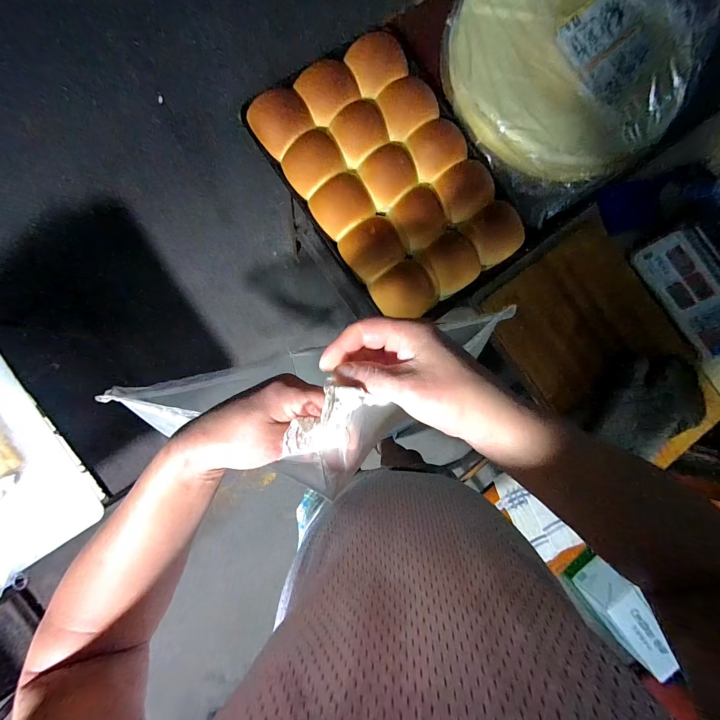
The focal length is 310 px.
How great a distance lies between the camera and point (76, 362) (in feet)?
3.09

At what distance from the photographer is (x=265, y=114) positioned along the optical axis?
66.5 centimetres

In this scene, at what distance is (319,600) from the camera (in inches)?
10.98

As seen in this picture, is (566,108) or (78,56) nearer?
(566,108)

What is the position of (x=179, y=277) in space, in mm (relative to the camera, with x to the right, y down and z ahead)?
(-830, -381, 1431)

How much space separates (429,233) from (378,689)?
0.69 m

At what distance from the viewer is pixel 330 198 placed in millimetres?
674

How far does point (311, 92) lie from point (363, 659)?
93.0 cm

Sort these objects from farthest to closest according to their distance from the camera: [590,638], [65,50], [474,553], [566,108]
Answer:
[65,50]
[566,108]
[474,553]
[590,638]

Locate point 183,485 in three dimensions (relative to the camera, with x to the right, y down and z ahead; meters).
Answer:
(-0.143, 0.102, 0.253)

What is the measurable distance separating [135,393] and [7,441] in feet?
0.80

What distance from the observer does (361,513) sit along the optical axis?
35.9cm

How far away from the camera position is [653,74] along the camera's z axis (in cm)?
71.7

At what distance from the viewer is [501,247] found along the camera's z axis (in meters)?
0.69

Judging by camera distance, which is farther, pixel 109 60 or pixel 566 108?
pixel 109 60

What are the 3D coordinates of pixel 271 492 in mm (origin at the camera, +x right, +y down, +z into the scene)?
(-426, 635, 1492)

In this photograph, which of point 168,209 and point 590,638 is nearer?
point 590,638

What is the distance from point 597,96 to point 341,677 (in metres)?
1.11

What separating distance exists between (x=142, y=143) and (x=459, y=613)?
67.71 inches

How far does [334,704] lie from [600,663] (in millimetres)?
166

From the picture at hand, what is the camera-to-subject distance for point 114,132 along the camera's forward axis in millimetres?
1153

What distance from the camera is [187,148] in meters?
1.32

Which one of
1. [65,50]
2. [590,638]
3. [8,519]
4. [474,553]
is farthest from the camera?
[65,50]
